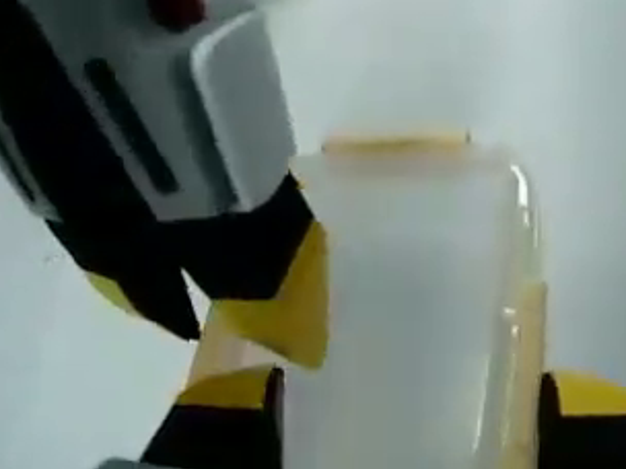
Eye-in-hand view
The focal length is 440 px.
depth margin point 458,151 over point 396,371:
1.7 inches.
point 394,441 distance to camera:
7.1 inches.
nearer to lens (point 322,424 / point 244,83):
Point 244,83.
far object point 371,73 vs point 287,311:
Point 371,73.
